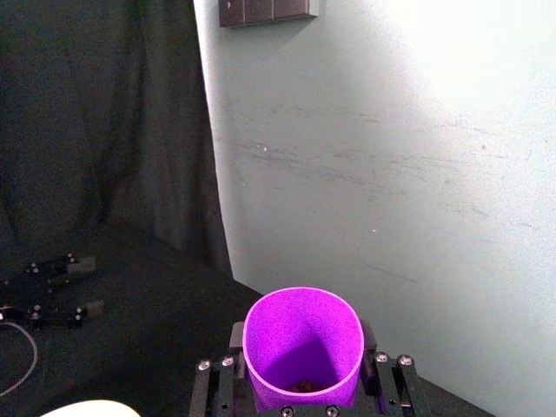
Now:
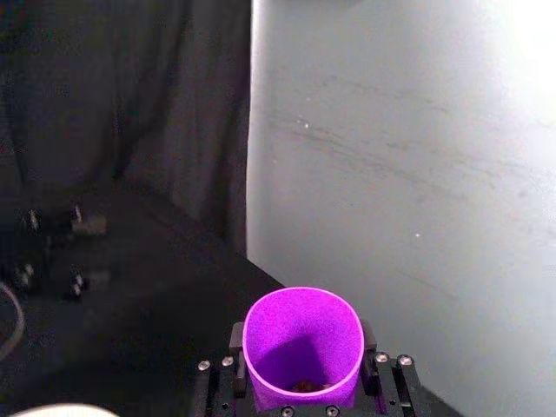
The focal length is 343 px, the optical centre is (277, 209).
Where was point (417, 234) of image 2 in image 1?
[373, 230]
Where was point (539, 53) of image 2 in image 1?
[435, 67]
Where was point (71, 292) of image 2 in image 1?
[72, 318]
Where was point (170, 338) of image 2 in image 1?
[162, 350]
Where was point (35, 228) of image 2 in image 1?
[35, 272]
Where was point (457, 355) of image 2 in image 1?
[426, 331]
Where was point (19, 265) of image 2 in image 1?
[30, 306]
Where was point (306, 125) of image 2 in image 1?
[264, 149]
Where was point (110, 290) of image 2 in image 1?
[107, 319]
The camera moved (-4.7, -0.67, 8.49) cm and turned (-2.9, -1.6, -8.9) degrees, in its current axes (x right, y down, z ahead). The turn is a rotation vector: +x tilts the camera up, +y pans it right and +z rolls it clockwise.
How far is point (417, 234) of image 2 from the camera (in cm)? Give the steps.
Same point in image 1: (373, 230)
Lens distortion: small
Corrected for the turn = (373, 230) rotated by (2.9, 1.6, 8.9) degrees = (380, 228)
Parallax in x = 380 - 417 = -37 px
Pixels from centre = 380 - 277 = 103 px
Depth = (focal length * move right - pixels from centre * move ahead) / parallax = (343 * (-4.7) - 103 * 8.49) / (-37) = (-1612.1 - 874.47) / (-37) = -2486.57 / (-37) = 67.2 cm
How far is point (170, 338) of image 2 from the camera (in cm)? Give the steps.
Same point in image 1: (162, 350)
Lens distortion: small
Corrected for the turn = (162, 350) rotated by (2.9, 1.6, 8.9) degrees = (156, 311)
Parallax in y = 311 - 338 = -27 px
Pixels from centre = 311 - 209 = 102 px
Depth = (focal length * move down - pixels from centre * move ahead) / parallax = (343 * (-0.67) - 102 * 8.49) / (-27) = (-229.81 - 865.98) / (-27) = -1095.79 / (-27) = 40.6 cm
